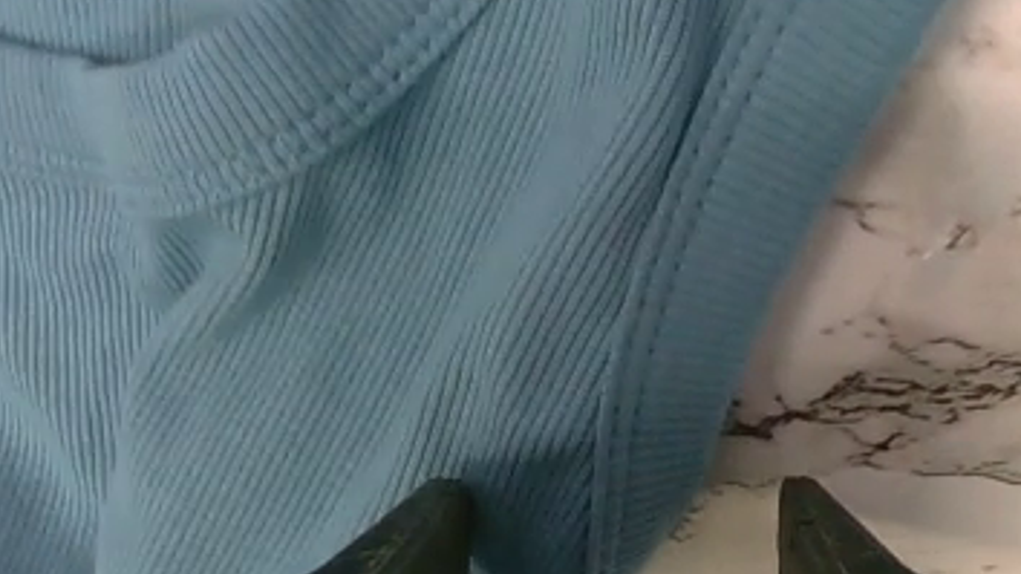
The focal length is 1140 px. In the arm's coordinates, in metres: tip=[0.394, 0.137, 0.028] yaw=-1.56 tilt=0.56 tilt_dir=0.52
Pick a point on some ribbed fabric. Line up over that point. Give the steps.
Ribbed fabric: pixel (379, 87)
Spot straight below the gripper: (619, 504)
Error right in the image ≈ -0.029 m
Error up in the image ≈ 0.052 m
Image right, in the arm's axes = (cos(yaw), sin(yaw)) = (cos(-1.56), sin(-1.56)) = (0.011, -1.000)
Image up, in the arm's axes = (-sin(yaw), cos(yaw)) = (1.000, 0.011)
Move = error right × image right + error up × image up = -0.029 × (0.011, -1.000) + 0.052 × (1.000, 0.011) = (0.052, 0.030) m
New position = tip + move = (0.394, 0.137) + (0.052, 0.030) = (0.446, 0.167) m
Distance to move = √(0.052² + 0.030²) = 0.060 m
Already lined up (within 0.02 m)? 0.060 ≥ 0.02, so no
